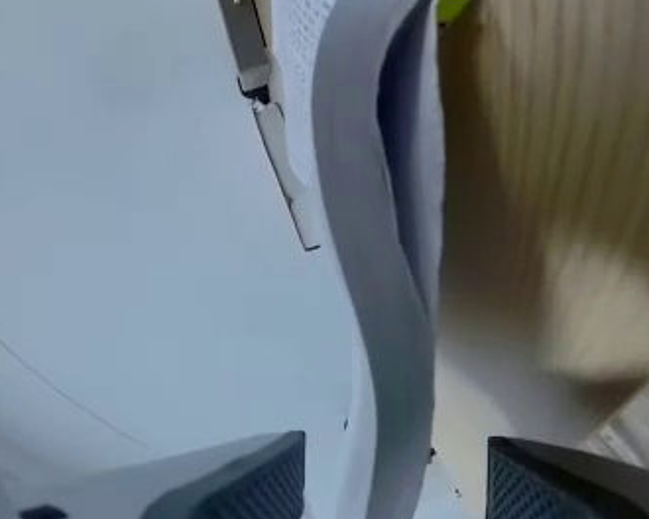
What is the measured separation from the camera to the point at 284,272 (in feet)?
3.816

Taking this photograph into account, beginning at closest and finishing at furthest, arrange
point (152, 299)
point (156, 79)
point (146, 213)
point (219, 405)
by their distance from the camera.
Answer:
point (156, 79) < point (146, 213) < point (152, 299) < point (219, 405)

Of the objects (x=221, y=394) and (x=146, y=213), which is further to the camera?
(x=221, y=394)

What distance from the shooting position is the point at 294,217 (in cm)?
45.0

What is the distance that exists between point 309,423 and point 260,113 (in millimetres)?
1762

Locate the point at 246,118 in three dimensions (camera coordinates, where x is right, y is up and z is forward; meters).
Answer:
(-0.240, 0.416, 0.875)

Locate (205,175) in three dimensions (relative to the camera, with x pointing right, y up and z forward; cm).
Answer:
(-37.1, 25.9, 92.6)

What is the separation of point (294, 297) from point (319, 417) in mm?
954

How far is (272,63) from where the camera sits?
411 mm

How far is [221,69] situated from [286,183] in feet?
1.997

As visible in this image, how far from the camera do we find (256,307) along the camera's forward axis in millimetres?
1209

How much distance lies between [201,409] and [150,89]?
4.553ft

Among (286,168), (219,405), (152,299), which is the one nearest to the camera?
(286,168)

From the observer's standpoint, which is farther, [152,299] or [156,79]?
[152,299]

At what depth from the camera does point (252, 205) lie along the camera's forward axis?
1.010 m

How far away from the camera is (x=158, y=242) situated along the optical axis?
982 millimetres

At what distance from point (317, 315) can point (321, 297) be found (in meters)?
0.096

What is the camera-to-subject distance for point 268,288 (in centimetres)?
117.9

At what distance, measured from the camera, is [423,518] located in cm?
123.9

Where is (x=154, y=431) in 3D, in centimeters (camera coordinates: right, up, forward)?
(-95.8, -87.7, 140.1)

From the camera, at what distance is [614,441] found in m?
0.650

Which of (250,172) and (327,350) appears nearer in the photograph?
(250,172)

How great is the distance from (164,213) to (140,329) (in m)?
0.488
